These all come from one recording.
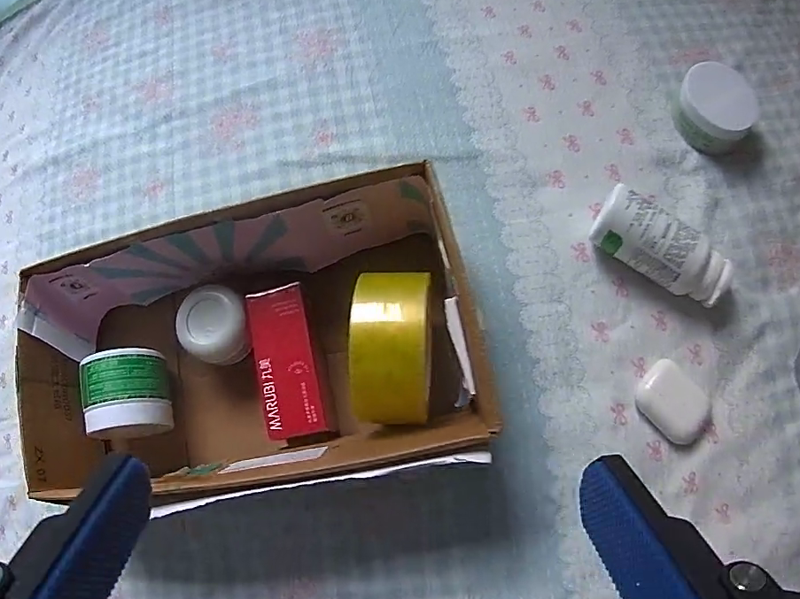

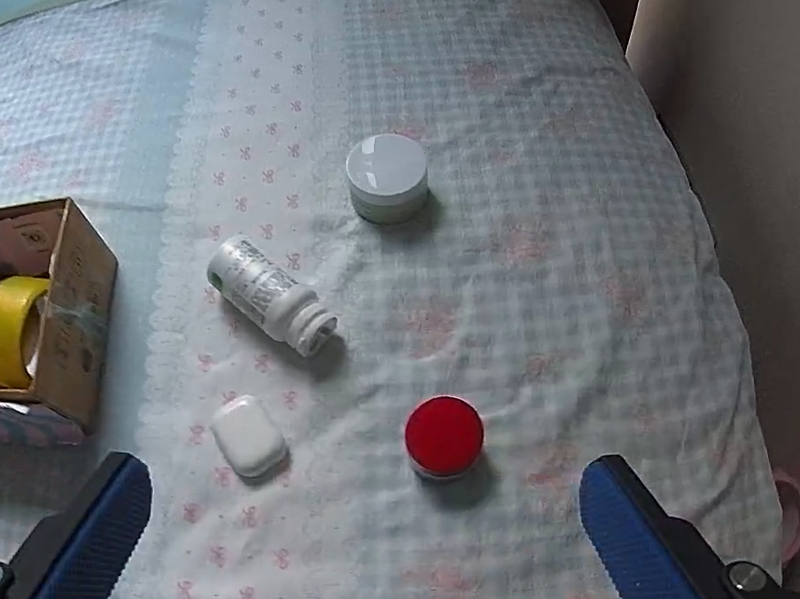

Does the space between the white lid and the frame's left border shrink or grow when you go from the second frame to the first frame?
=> grow
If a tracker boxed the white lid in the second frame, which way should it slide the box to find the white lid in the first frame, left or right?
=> right
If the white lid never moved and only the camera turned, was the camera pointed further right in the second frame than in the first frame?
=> yes
